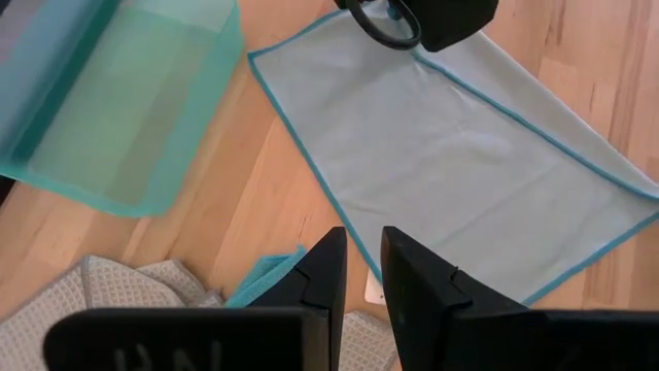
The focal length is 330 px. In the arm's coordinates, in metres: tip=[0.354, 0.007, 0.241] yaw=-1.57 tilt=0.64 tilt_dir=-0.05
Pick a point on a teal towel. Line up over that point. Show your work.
Teal towel: pixel (273, 266)
Spot straight below the gripper: (335, 275)
Offset right in the image ≈ -0.063 m
Offset up in the image ≈ 0.009 m
Image right, in the arm's axes = (cos(yaw), sin(yaw)) = (cos(-1.57), sin(-1.57)) = (0.001, -1.000)
Image up, in the arm's axes = (-sin(yaw), cos(yaw)) = (1.000, 0.001)
Move = offset right × image right + offset up × image up = -0.063 × (0.001, -1.000) + 0.009 × (1.000, 0.001) = (0.009, 0.063) m
Target = tip + move = (0.354, 0.007) + (0.009, 0.063) = (0.363, 0.070) m
Length of the move = √(0.009² + 0.063²) = 0.064 m
Lined up to begin with (within 0.02 m)? 0.064 ≥ 0.02, so no
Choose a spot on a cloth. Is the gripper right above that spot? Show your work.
Cloth: pixel (454, 156)
Spot straight below the gripper: (335, 275)
Offset right in the image ≈ 0.136 m
Offset up in the image ≈ 0.130 m
Image right, in the arm's axes = (cos(yaw), sin(yaw)) = (cos(-1.57), sin(-1.57)) = (0.001, -1.000)
Image up, in the arm's axes = (-sin(yaw), cos(yaw)) = (1.000, 0.001)
Move = offset right × image right + offset up × image up = 0.136 × (0.001, -1.000) + 0.130 × (1.000, 0.001) = (0.130, -0.136) m
Target = tip + move = (0.354, 0.007) + (0.130, -0.136) = (0.484, -0.129) m
Length of the move = √(0.130² + (-0.136)²) = 0.188 m
Lined up (within 0.02 m)? 0.188 ≥ 0.02, so no
